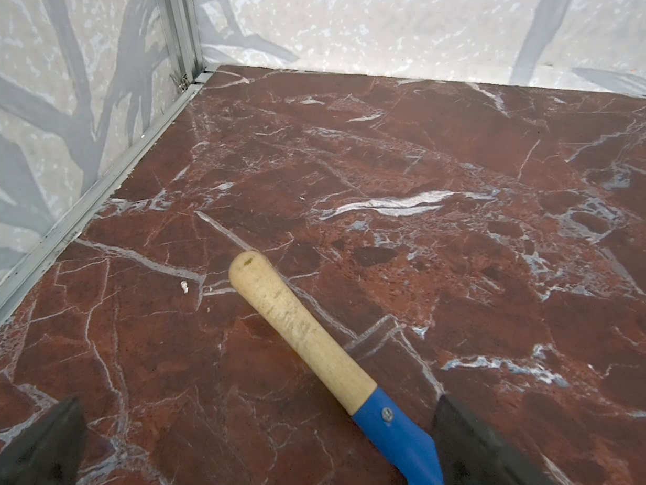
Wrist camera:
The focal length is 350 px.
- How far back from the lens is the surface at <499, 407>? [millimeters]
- 187 mm
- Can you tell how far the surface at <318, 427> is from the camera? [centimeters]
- 17.2 cm
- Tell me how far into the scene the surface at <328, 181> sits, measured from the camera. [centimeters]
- 28.1 cm
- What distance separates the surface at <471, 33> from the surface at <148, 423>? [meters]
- 0.431 m
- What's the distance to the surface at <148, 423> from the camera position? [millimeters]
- 164 mm
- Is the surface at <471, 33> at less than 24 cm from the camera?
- nope
